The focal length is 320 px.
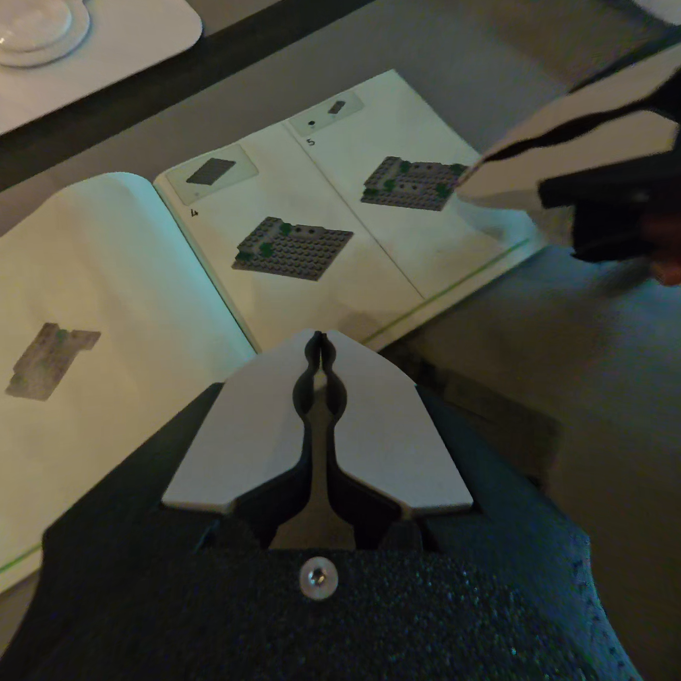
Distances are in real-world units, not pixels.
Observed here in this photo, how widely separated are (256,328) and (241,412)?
0.110m

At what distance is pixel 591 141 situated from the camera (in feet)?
0.478

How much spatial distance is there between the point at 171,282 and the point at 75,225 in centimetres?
6.5

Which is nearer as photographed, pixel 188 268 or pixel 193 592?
pixel 193 592

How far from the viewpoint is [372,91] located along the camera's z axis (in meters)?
0.252

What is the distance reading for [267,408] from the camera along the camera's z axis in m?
0.084

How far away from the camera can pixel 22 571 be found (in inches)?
5.58

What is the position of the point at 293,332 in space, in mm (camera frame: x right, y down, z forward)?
(-28, -4, 187)

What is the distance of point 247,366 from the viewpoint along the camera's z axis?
10.0cm

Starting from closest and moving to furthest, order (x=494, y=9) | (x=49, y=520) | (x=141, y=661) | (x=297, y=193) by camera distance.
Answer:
(x=141, y=661) → (x=49, y=520) → (x=297, y=193) → (x=494, y=9)

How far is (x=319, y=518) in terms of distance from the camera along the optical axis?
0.525ft

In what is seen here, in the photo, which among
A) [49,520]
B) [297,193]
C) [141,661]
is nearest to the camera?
[141,661]

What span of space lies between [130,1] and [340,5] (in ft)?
0.566

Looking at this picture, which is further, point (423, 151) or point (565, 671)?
point (423, 151)

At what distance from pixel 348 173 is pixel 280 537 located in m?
0.225

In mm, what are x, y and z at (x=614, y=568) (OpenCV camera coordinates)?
(133, 112, 161)

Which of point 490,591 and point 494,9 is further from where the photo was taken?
point 494,9

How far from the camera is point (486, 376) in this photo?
18.8cm

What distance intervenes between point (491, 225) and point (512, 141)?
5.2 centimetres

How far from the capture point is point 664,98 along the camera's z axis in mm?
143

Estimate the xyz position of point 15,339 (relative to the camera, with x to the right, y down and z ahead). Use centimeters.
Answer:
(-18.0, 0.0, 17.0)

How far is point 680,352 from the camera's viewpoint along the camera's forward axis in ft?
0.654

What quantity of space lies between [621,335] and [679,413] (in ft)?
0.163
